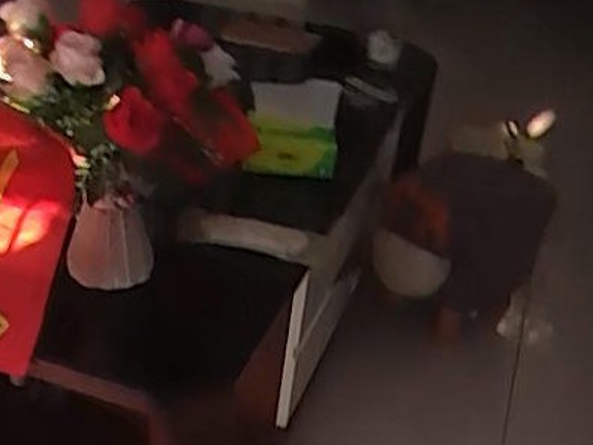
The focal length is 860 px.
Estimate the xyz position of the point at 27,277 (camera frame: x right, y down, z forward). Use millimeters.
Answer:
(-270, 55, 847)

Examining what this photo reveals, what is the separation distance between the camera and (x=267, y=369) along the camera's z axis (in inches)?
43.71

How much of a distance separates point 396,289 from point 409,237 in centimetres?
12.7

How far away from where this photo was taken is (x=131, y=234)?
3.072ft

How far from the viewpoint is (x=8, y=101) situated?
0.817m

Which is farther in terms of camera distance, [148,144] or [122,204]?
[122,204]

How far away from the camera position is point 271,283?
1.052 metres

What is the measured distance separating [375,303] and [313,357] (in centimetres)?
32.0

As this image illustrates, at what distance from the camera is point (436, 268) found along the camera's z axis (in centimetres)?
138.1

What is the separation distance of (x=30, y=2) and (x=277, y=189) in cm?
45.3

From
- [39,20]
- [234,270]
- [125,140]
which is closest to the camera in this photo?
[125,140]

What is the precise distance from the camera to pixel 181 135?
2.880ft

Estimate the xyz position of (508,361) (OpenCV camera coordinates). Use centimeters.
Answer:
(36.5, 24.1, 150.4)

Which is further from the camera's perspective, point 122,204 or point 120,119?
point 122,204

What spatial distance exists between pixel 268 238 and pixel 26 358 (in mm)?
327

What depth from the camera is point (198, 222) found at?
102.6cm

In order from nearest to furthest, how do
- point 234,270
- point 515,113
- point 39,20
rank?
1. point 39,20
2. point 234,270
3. point 515,113

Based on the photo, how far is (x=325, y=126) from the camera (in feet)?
4.011

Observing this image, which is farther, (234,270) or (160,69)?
(234,270)

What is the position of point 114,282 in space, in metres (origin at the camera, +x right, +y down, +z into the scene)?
(-0.202, 0.066, 0.942)

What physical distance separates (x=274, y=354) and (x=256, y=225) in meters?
0.180

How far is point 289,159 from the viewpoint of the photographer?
48.94 inches

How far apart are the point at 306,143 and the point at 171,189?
26.0 cm
